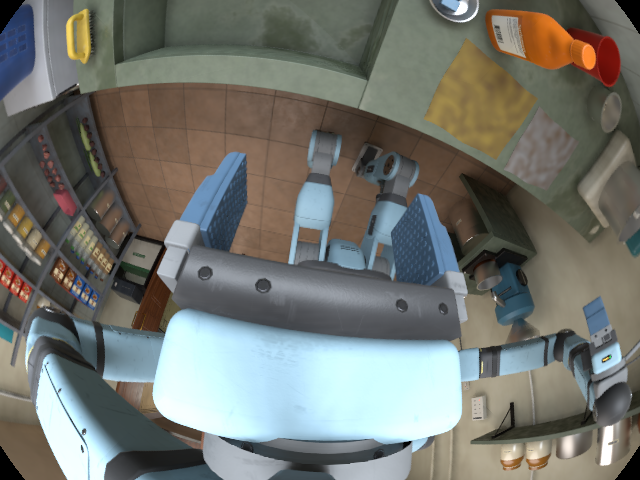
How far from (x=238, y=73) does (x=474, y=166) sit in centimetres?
158.4

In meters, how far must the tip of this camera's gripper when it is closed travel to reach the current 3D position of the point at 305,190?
0.69

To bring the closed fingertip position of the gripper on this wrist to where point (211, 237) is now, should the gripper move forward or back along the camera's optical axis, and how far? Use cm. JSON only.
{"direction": "back", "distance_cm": 4.6}

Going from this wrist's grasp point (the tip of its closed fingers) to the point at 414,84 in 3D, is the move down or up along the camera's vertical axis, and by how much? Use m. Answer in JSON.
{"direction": "up", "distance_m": 0.299}

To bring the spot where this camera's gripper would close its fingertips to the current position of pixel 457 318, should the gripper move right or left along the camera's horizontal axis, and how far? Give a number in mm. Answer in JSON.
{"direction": "right", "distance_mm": 45}

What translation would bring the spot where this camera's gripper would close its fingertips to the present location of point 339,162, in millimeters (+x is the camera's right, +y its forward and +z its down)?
(122, 1304, -480)

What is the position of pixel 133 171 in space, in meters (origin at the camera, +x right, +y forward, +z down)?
(-1.652, 1.495, -0.607)

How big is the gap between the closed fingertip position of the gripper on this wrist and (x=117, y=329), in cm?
38.6

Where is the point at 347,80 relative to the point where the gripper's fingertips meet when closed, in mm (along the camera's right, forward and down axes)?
(51, 258, -300)

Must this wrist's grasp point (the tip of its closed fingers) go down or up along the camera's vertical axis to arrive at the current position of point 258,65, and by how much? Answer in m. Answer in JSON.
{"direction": "up", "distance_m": 0.334}

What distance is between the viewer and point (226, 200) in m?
0.09

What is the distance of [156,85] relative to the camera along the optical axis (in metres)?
0.96

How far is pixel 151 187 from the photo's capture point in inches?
64.77

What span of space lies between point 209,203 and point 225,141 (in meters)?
1.52

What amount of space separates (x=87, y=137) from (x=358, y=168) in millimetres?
2121

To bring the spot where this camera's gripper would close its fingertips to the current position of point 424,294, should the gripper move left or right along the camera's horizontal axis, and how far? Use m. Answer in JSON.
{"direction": "right", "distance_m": 0.031}

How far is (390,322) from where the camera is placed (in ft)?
0.21

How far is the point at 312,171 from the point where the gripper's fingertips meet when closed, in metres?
0.74

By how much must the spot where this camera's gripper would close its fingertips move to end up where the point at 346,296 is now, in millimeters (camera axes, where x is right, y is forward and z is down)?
(3, -63, 42)

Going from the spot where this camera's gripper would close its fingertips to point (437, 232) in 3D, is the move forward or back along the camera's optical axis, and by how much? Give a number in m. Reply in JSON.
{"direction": "back", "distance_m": 0.027}
